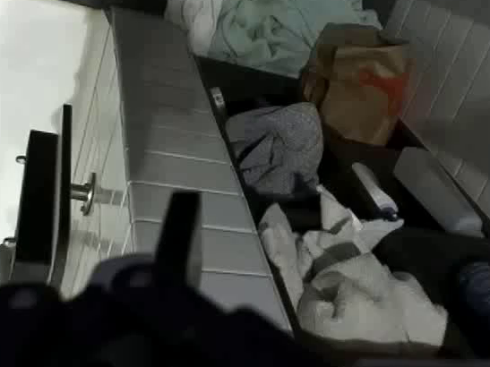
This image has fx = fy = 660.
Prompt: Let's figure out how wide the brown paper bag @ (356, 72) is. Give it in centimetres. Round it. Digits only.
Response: 20

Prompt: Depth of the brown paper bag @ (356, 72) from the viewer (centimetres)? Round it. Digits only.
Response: 122

